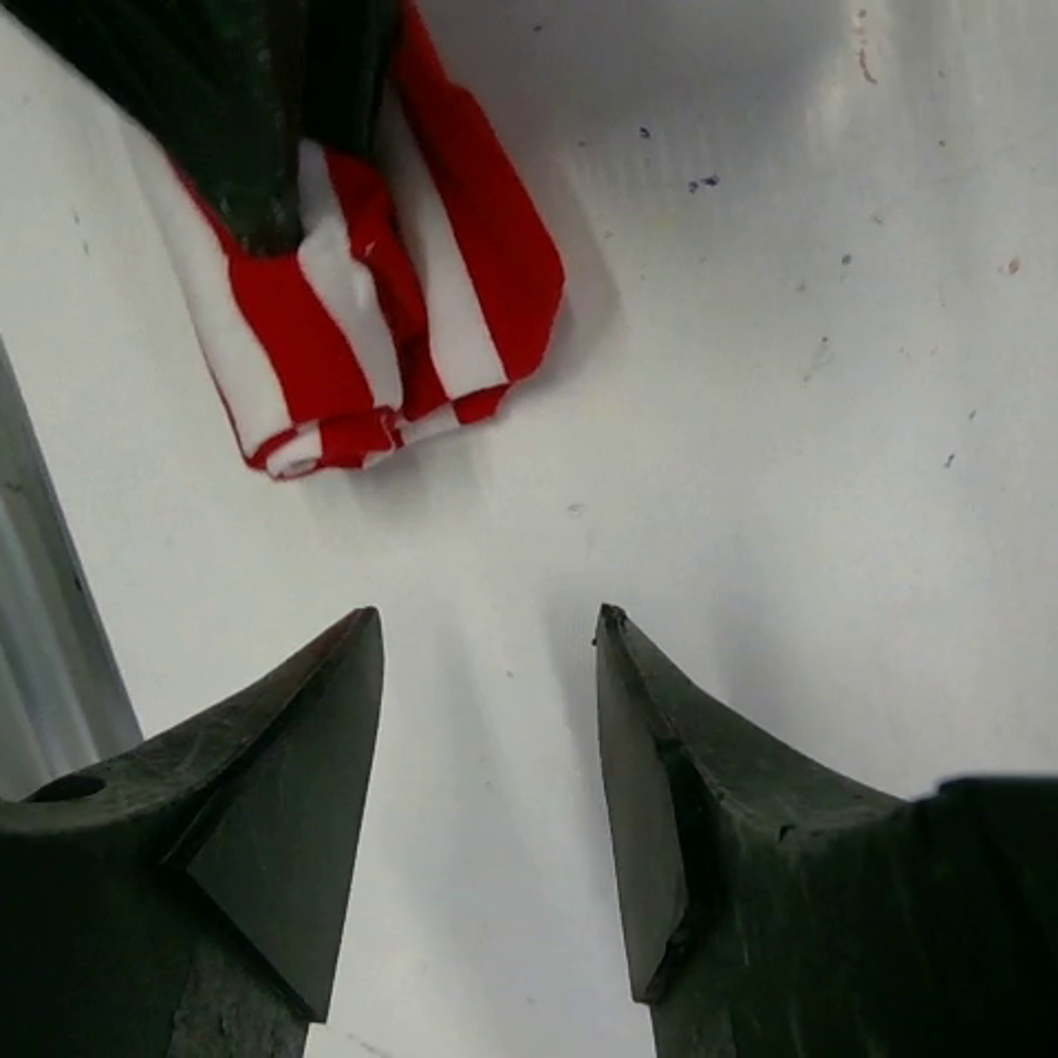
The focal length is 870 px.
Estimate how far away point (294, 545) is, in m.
0.219
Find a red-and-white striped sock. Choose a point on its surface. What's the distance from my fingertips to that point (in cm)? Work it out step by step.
Where the fingertips would meet: pixel (484, 632), depth ≈ 14.9 cm
Red-and-white striped sock: pixel (369, 342), depth ≈ 17.1 cm
Forward = object depth - fingertip depth = 17.1 - 14.9 = 2.2 cm
Right of the fingertips ≈ -2.4 cm
Down from the fingertips ≈ -5.4 cm
Total distance = sqrt(forward^2 + right^2 + down^2) = sqrt(2.2^2 + (-2.4)^2 + (-5.4)^2) = 6.3 cm
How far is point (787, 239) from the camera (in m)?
0.178
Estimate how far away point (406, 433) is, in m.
0.197
